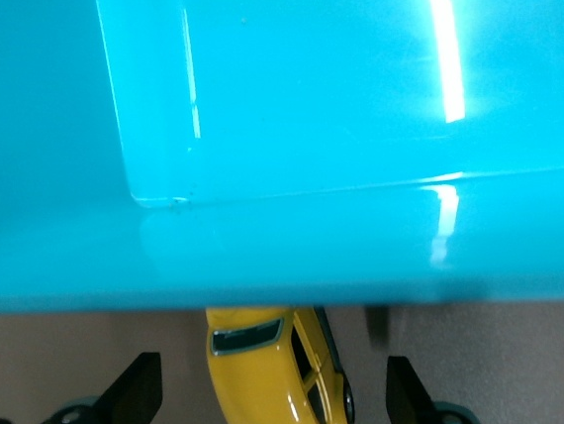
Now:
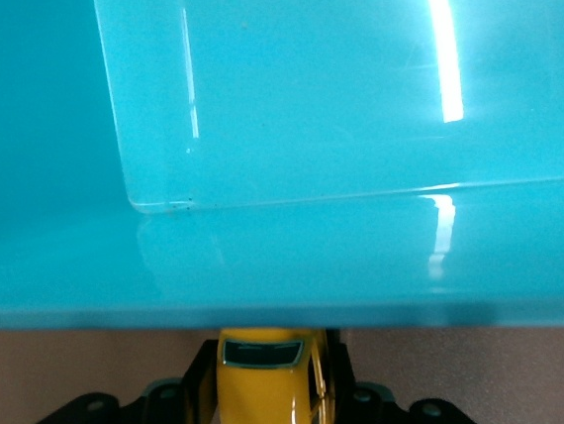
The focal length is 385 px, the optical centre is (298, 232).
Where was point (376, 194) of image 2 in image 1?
[377, 187]
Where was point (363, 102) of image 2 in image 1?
[363, 96]
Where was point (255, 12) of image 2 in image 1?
[256, 10]
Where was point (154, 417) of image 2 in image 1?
on the gripper
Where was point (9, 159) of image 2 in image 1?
[12, 153]
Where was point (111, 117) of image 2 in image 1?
[113, 115]
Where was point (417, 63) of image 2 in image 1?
[416, 57]
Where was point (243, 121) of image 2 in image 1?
[244, 117]
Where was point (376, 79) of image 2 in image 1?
[376, 73]
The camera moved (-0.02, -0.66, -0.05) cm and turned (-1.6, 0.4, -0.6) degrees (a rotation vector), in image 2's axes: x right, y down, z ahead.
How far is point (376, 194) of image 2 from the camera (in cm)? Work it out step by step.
Match in image 1: (377, 187)
Lens distortion: small
With the camera's turn undone = (377, 187) rotated by (1.6, -0.4, 0.6) degrees = (375, 177)
Parallax in y = 177 - 194 = -17 px
Pixels from centre = 177 - 232 = -55 px
Depth = (focal length × move down - pixels from centre × move ahead) / parallax = (385 × (-0.66) - (-55) × (-0.05)) / (-17) = (-254.1 - 2.75) / (-17) = -256.85 / (-17) = 15.1 cm
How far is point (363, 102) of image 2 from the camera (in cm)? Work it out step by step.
Match in image 1: (363, 96)
Lens distortion: small
With the camera's turn undone = (363, 96) rotated by (1.6, -0.4, 0.6) degrees = (362, 85)
Parallax in y = 85 - 102 = -17 px
Pixels from centre = 85 - 232 = -147 px
Depth = (focal length × move down - pixels from centre × move ahead) / parallax = (385 × (-0.66) - (-147) × (-0.05)) / (-17) = (-254.1 - 7.35) / (-17) = -261.45 / (-17) = 15.4 cm
